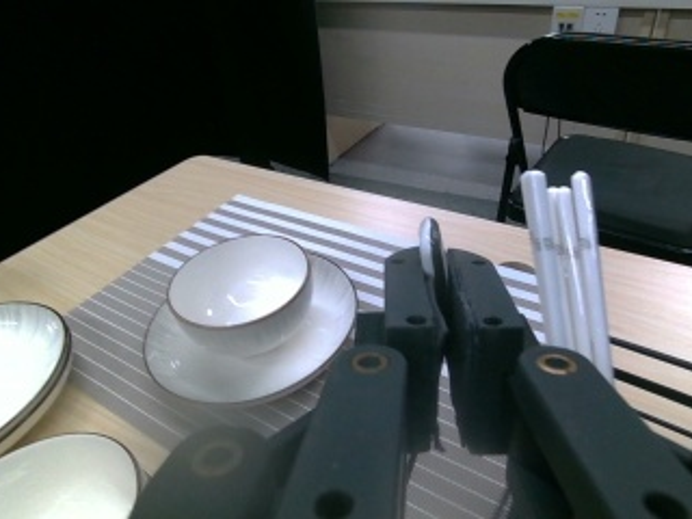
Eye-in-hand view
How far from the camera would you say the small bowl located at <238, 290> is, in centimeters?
41.5 centimeters, roughly.
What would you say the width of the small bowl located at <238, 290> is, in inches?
Something like 4.4 inches.
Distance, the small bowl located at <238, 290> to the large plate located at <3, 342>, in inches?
About 8.8 inches apart.
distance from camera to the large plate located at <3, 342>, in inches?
Somewhere near 16.6 inches.
